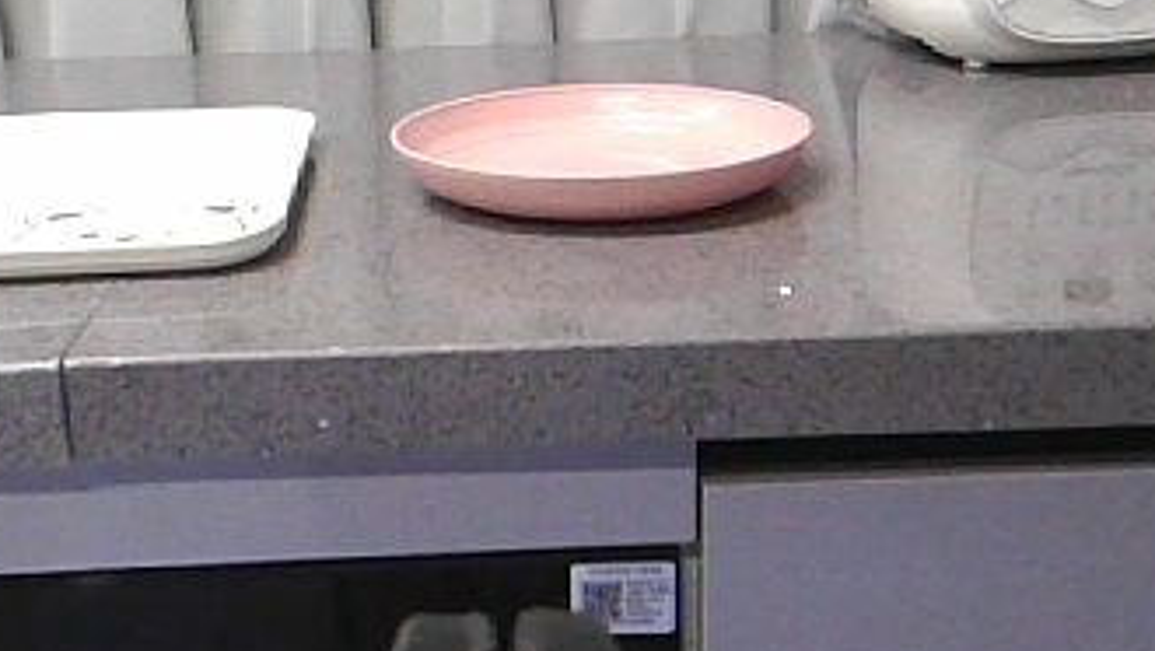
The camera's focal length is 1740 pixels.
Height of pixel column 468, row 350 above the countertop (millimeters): 0
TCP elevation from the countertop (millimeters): 144
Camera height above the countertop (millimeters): 212
